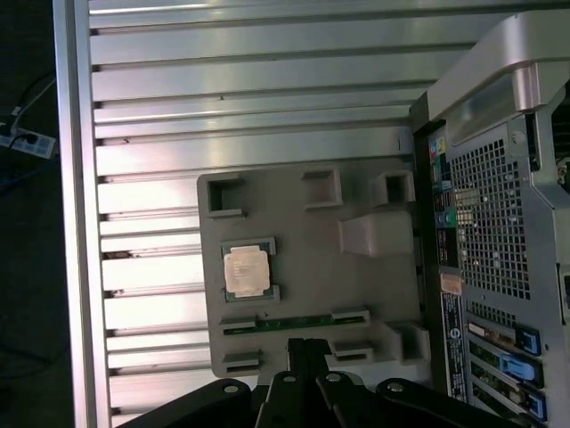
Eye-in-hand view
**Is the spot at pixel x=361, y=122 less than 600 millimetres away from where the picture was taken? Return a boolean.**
True

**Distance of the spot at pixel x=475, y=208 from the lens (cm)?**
About 28.6 centimetres

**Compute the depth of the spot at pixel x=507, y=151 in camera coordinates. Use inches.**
About 9.4 inches

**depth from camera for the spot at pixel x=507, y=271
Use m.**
About 0.250 metres

